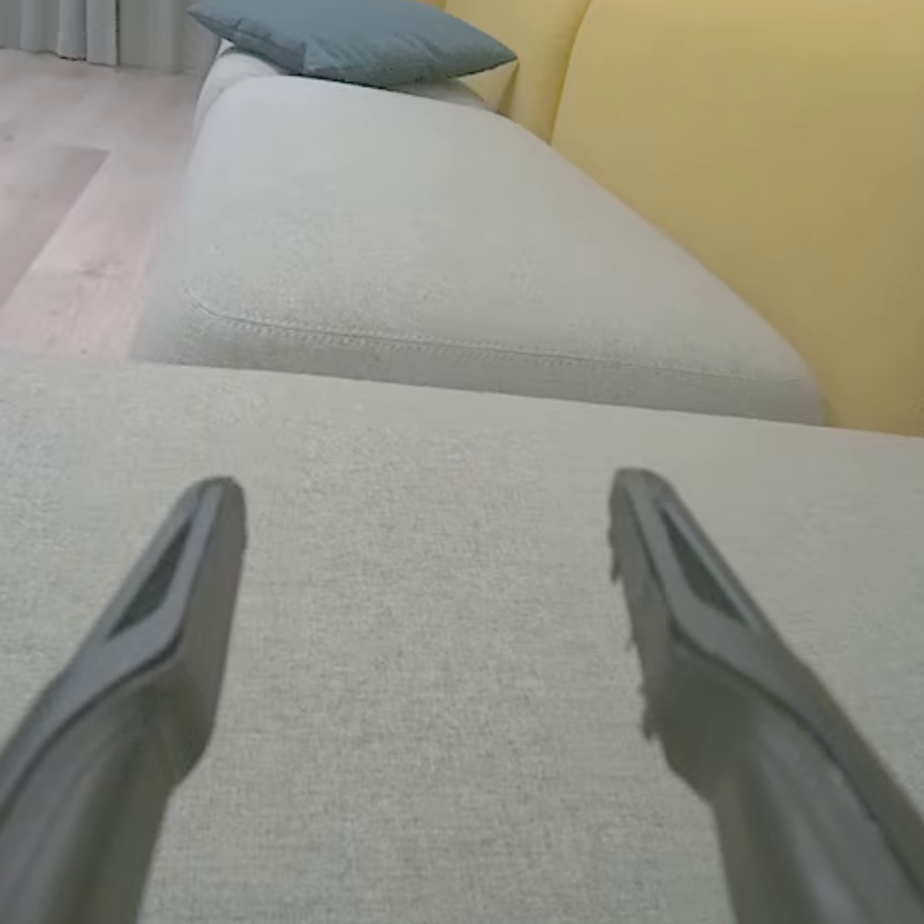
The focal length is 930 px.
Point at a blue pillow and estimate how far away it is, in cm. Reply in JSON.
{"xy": [369, 36], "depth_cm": 168.7}
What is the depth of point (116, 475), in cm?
37.1
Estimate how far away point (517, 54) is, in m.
1.860
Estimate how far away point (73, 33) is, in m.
3.443
